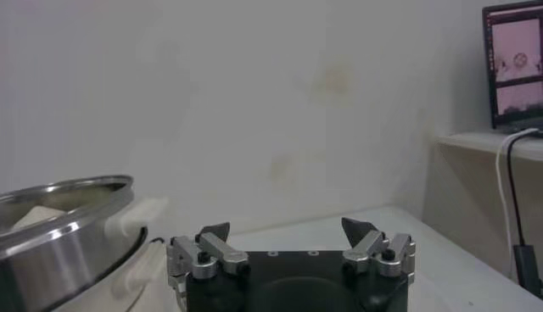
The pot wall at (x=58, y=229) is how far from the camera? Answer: About 24.7 centimetres.
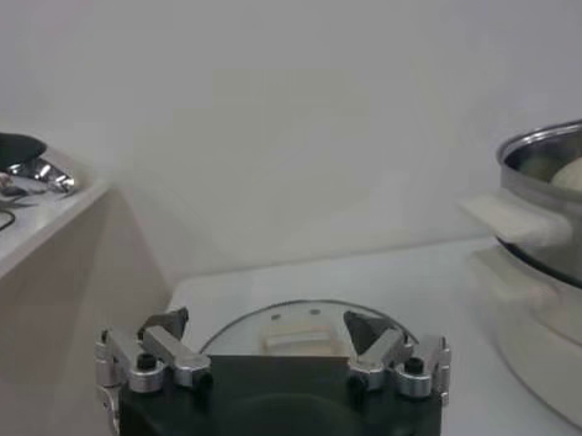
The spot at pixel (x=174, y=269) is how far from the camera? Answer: About 71.9 centimetres.
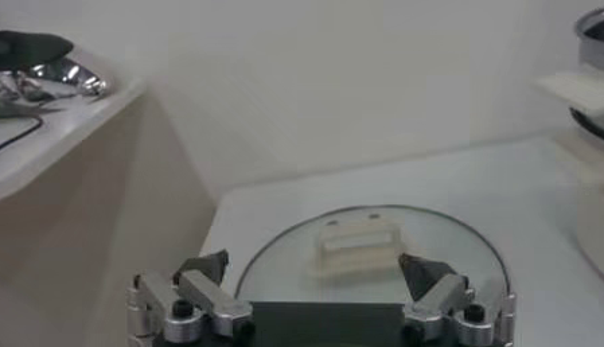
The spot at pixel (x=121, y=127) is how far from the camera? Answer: About 69.8 centimetres.
